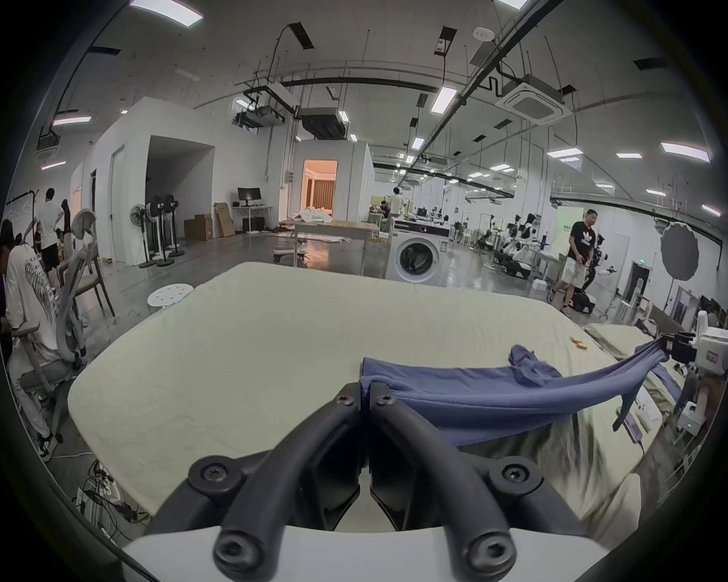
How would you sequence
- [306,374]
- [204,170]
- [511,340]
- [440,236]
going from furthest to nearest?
[204,170] → [440,236] → [511,340] → [306,374]

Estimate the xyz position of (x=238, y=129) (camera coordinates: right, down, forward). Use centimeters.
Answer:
(-335.3, -432.1, 396.5)

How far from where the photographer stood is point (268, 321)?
624mm

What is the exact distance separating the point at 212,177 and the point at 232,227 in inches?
55.49

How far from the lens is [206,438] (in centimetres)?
24.5

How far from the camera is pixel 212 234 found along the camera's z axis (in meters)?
4.249

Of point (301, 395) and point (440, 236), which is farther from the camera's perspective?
point (440, 236)

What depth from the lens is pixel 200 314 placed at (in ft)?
1.895

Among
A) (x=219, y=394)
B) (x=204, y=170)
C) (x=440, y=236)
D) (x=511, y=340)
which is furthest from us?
(x=204, y=170)

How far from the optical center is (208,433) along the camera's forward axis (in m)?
0.254

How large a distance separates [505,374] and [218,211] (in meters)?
5.833

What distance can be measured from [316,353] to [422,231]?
180.7cm

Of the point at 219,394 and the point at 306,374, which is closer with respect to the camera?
the point at 219,394

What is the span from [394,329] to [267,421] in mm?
470

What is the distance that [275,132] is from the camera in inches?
195.37

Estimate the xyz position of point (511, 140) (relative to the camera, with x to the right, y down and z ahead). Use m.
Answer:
(5.298, -5.459, 5.259)

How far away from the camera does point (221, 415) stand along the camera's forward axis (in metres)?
0.299

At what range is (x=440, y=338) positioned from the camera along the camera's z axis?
2.141 ft

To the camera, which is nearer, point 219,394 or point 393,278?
point 219,394

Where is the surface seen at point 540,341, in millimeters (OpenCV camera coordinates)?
(709, 202, 664)

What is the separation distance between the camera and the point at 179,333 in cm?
46.5

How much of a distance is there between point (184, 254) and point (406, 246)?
388.2cm

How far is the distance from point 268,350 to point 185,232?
5.737 metres
